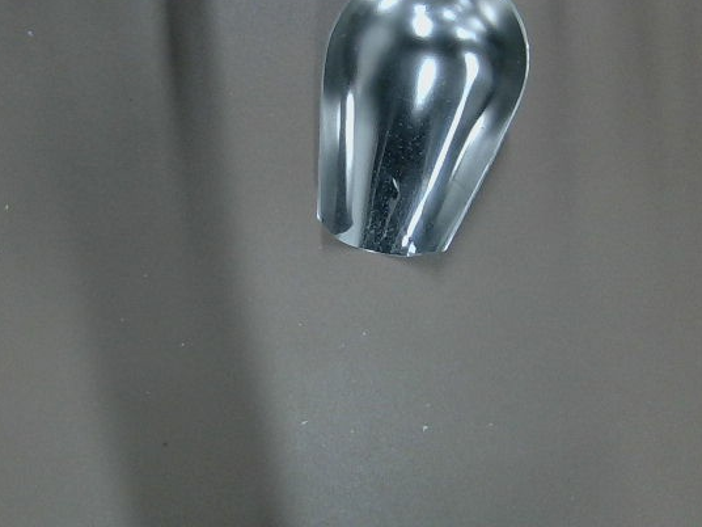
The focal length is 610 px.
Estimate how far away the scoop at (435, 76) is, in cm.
30.3
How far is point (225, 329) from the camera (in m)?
0.34
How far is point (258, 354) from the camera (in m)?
0.34
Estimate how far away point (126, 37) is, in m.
0.33
